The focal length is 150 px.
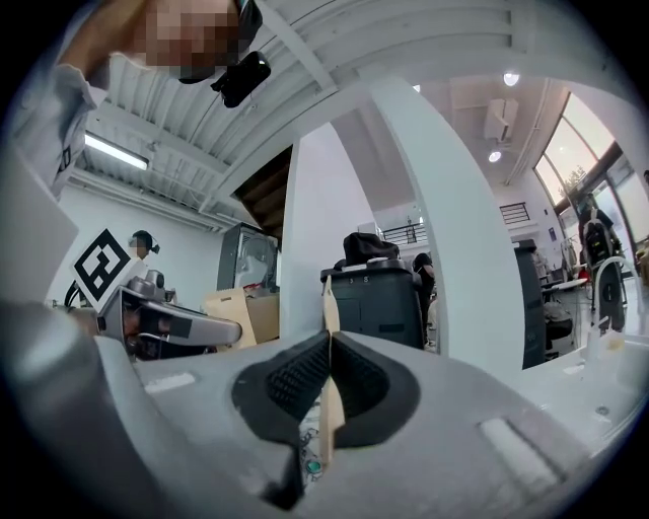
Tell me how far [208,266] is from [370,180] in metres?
5.954

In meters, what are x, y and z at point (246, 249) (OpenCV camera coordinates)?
(-0.915, -0.057, 1.591)

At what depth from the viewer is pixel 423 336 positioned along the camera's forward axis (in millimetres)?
657

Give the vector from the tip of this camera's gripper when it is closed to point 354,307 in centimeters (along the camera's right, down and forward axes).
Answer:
(13.9, 21.8, 64.9)

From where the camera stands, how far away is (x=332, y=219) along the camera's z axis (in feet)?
5.081

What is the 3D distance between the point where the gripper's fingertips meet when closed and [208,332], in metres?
0.116

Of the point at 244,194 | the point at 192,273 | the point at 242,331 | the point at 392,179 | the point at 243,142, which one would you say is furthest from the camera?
the point at 392,179

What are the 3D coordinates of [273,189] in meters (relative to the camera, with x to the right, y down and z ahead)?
(-0.801, -0.953, 2.039)

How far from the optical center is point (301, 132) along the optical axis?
1227 mm

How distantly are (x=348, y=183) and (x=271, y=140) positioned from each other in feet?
4.336

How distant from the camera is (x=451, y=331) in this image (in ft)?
0.946

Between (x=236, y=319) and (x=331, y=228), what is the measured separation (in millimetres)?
1382

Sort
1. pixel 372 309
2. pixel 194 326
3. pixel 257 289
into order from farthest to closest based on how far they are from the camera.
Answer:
1. pixel 257 289
2. pixel 372 309
3. pixel 194 326

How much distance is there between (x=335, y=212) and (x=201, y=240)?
2.924 m

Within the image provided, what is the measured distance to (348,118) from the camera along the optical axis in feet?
12.063

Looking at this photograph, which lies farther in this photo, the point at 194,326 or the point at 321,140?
the point at 321,140

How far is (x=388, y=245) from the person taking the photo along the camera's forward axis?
1.003 metres

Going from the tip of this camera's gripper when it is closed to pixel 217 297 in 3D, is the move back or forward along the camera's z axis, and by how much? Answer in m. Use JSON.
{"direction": "forward", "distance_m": 0.049}

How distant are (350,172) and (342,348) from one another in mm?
2870

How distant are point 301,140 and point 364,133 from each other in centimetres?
417.5

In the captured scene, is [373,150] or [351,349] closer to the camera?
[351,349]

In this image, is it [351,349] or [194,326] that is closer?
[351,349]

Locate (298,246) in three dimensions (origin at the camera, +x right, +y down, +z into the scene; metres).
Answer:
(-0.205, -0.056, 1.030)

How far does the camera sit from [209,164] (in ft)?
4.881

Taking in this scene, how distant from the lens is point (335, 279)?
0.851 metres

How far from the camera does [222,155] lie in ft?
5.097

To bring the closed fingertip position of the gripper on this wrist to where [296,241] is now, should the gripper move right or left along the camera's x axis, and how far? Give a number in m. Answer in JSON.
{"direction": "left", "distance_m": 0.210}
